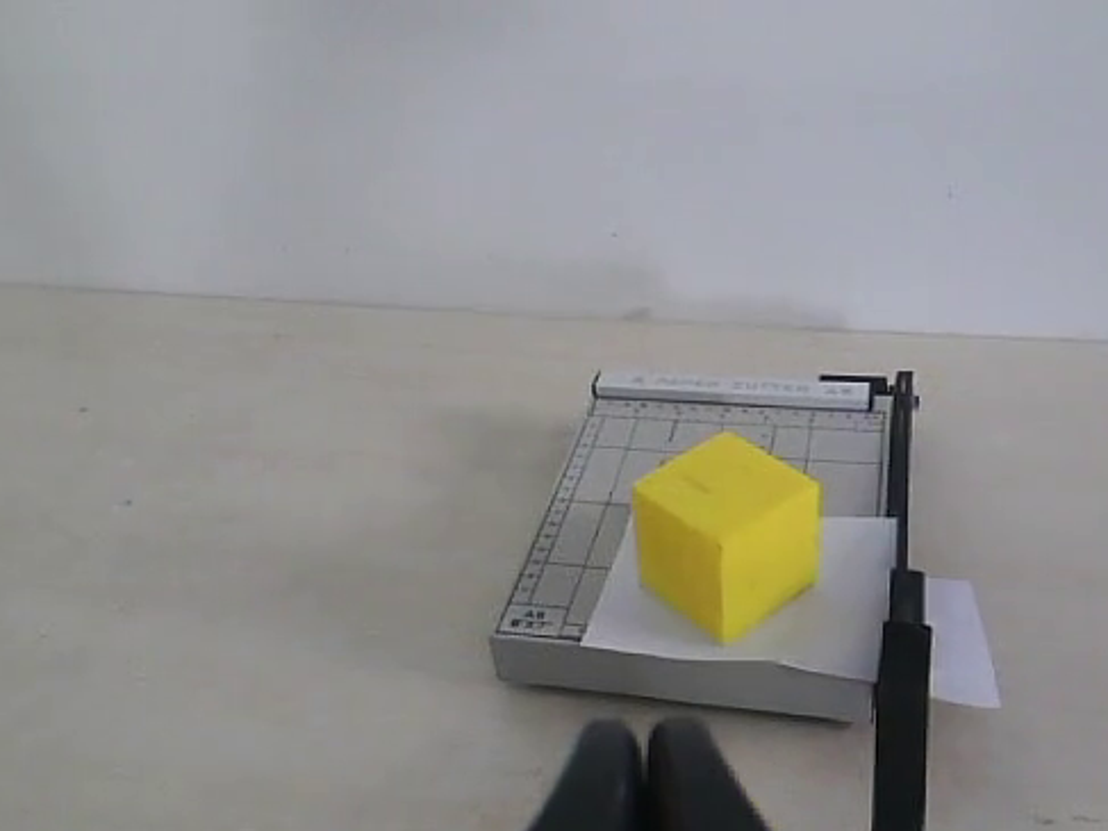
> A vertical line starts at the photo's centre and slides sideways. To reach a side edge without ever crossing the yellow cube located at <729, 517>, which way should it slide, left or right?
left
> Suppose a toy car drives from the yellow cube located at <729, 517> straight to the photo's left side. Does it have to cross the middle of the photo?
yes
